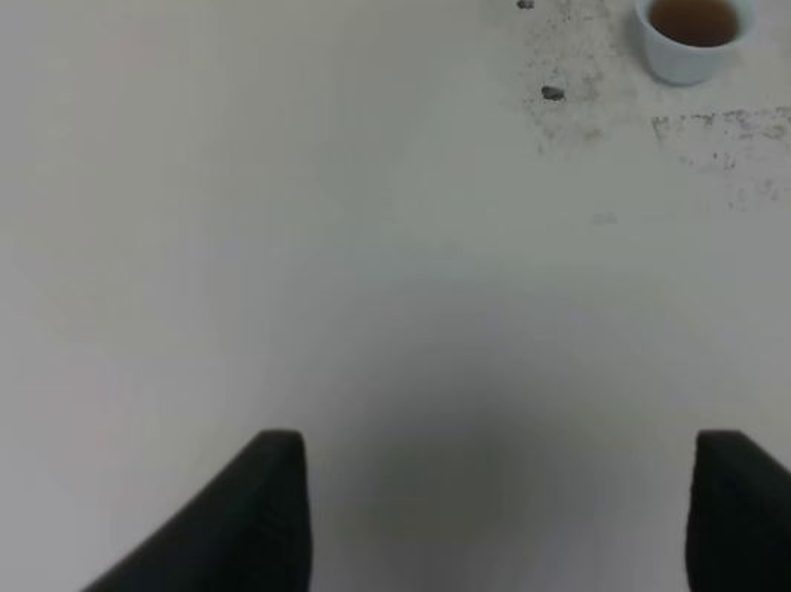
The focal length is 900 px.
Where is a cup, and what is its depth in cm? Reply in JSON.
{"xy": [680, 64], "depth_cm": 42.9}
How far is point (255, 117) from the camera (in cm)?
42.8
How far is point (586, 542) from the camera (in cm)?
32.3
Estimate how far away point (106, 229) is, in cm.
38.9
